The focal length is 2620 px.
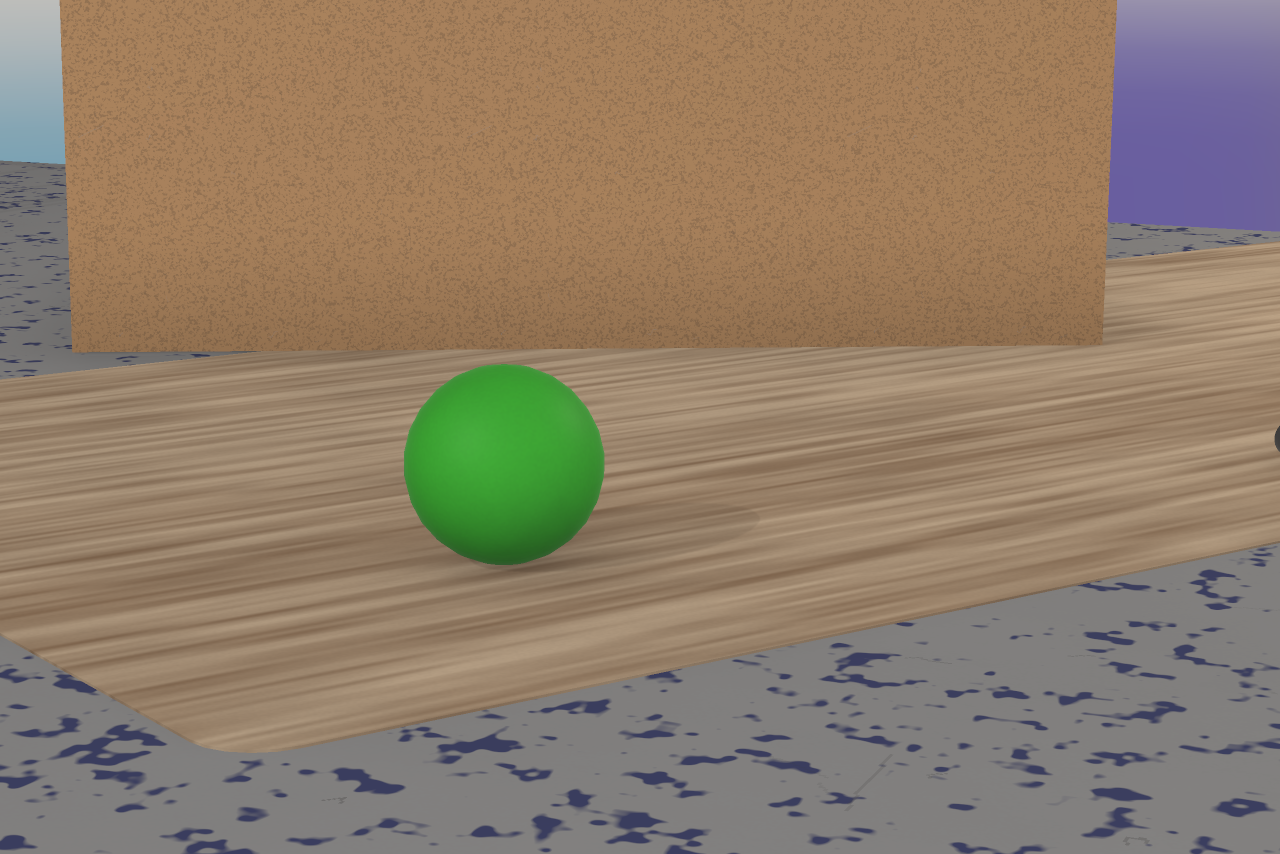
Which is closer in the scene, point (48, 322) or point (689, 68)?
point (689, 68)

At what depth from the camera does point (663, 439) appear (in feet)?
2.09

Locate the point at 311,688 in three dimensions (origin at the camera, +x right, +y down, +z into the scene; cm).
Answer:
(-5.5, 4.3, 43.6)

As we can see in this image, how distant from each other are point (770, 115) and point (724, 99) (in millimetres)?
14

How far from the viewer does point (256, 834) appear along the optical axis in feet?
1.21

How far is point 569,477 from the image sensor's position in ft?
1.64

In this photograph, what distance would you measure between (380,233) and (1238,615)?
0.34 m

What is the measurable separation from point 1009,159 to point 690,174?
0.09m

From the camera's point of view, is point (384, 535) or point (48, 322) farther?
point (48, 322)

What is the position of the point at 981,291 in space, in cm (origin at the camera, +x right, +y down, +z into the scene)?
(10.0, -4.0, 76.9)

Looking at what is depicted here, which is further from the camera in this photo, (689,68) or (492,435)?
(689,68)

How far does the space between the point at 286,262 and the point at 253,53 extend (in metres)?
0.06

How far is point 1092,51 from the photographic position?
2.486 feet

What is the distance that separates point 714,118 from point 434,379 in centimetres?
11.5

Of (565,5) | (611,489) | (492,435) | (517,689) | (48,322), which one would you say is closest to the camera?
(517,689)

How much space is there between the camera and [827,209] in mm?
760

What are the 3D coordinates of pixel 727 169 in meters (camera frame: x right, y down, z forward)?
(0.025, -0.074, 0.756)

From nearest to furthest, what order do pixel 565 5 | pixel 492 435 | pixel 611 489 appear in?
pixel 492 435, pixel 611 489, pixel 565 5

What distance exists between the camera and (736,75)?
29.55 inches

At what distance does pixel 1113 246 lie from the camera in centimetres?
99.8

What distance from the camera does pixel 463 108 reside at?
746 mm

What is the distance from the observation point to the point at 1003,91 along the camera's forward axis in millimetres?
758

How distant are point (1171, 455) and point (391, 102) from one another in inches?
9.88
